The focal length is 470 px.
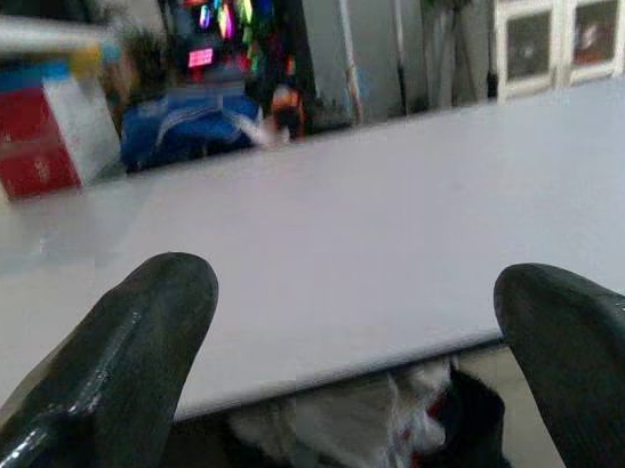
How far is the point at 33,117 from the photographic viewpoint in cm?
89.0

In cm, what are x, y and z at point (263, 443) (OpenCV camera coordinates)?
(-8.9, 38.3, 84.8)

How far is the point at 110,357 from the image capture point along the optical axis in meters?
0.064

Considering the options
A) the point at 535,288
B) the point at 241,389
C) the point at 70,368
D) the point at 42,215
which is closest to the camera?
the point at 70,368

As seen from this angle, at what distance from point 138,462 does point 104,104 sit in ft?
4.134

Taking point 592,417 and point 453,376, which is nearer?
point 592,417

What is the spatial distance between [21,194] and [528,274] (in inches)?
41.41

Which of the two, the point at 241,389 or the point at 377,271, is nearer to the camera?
the point at 241,389

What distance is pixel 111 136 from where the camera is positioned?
117.2cm

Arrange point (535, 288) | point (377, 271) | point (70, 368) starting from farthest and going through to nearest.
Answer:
point (377, 271), point (535, 288), point (70, 368)

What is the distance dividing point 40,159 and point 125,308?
99.5 cm

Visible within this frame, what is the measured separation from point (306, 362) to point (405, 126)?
692 millimetres

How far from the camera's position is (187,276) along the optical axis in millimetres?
91

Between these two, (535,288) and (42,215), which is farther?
(42,215)

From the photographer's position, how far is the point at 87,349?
0.064 metres

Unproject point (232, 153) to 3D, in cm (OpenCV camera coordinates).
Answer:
(-17.4, -17.5, 101.4)

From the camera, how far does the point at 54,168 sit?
0.923 meters

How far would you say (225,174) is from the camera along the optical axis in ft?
2.705

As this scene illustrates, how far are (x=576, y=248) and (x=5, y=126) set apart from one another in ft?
3.209

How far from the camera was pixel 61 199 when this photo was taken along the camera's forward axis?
35.21 inches

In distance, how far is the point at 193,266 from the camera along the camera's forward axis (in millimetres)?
96

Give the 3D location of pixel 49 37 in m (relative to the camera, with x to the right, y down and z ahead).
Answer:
(-0.476, -0.358, 0.842)

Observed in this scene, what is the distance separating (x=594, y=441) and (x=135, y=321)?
0.073 metres
